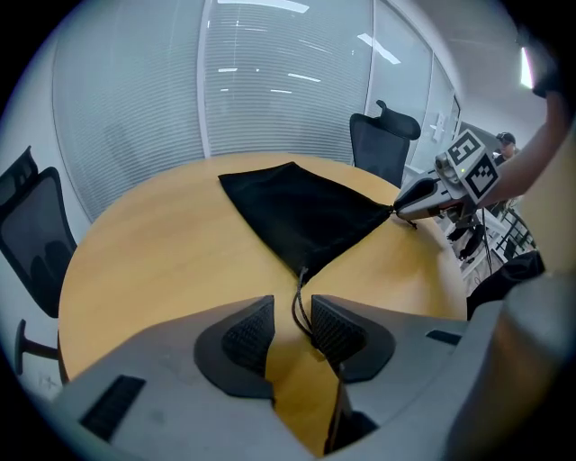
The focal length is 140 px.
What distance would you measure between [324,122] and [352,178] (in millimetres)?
646

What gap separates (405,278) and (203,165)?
68.4 centimetres

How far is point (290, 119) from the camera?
676mm

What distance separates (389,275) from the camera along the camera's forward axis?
0.431ft

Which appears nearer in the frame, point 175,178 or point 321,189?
point 321,189

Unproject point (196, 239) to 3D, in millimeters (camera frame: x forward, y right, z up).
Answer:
(158, -121, -12)

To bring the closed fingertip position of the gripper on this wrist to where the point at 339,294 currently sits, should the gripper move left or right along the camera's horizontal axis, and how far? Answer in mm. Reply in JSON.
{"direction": "right", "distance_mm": 39}

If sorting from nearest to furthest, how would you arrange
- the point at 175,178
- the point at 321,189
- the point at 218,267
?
1. the point at 218,267
2. the point at 321,189
3. the point at 175,178

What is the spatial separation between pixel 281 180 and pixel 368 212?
0.205m

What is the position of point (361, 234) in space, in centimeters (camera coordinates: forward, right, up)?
(18.2, 10.4, -0.6)

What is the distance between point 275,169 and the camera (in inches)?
14.69

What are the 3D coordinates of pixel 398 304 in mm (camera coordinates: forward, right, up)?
(104, 110, -75)

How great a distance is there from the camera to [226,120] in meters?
0.568

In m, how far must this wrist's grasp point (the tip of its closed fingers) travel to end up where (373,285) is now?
0.080

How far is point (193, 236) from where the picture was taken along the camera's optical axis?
6.37 inches

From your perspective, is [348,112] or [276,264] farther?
[348,112]

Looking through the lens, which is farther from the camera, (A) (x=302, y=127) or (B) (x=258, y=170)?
(A) (x=302, y=127)

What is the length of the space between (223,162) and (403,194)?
604 millimetres

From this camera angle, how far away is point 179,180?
13.37 inches

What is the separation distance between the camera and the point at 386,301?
10.8 centimetres

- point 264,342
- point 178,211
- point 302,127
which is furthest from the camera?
point 302,127

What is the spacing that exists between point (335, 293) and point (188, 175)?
1.713ft

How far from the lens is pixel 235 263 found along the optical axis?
136mm

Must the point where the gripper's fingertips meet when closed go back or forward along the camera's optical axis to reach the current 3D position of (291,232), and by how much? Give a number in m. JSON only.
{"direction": "forward", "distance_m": 0.064}

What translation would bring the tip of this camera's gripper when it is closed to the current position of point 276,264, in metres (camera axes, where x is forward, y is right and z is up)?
(0.029, -0.021, 0.018)

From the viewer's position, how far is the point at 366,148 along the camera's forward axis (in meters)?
0.609

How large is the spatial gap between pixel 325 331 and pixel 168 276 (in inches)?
6.18
